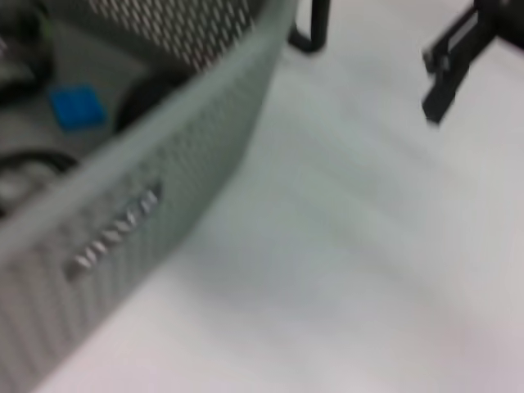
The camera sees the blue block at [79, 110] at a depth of 36 cm.
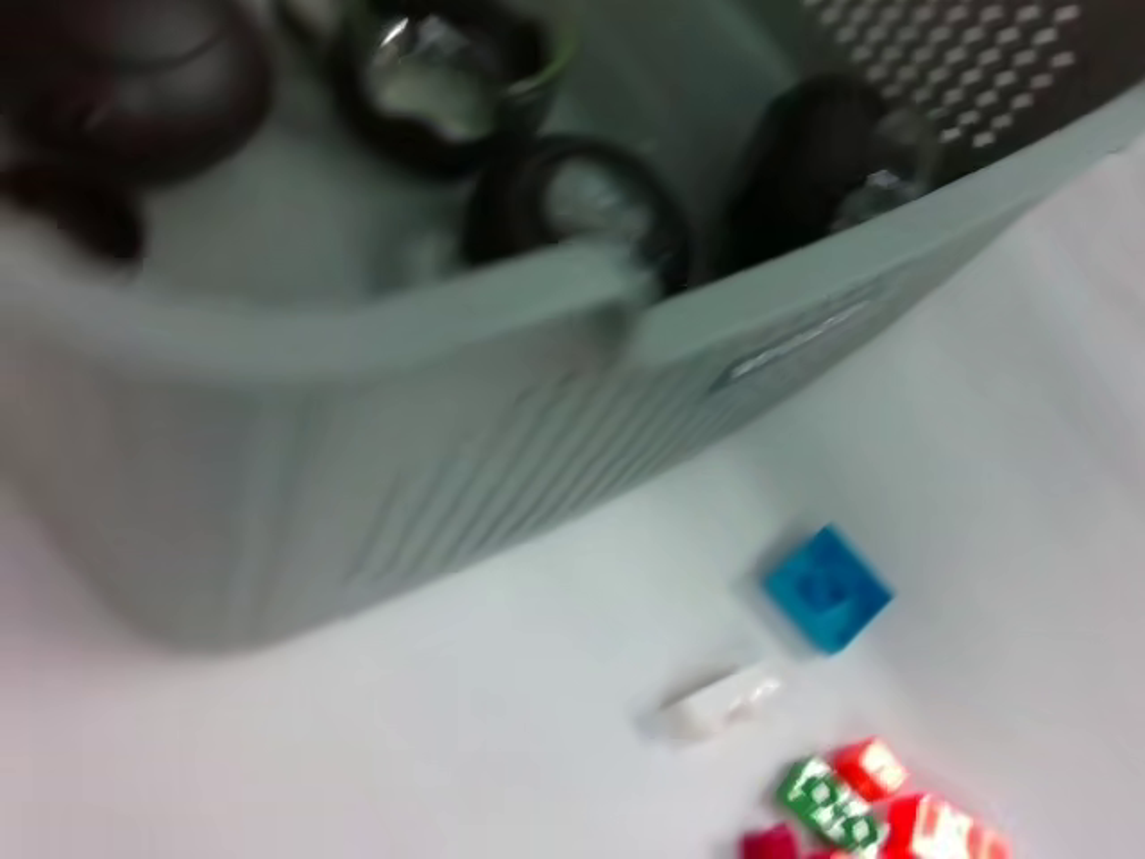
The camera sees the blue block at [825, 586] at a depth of 35 cm.
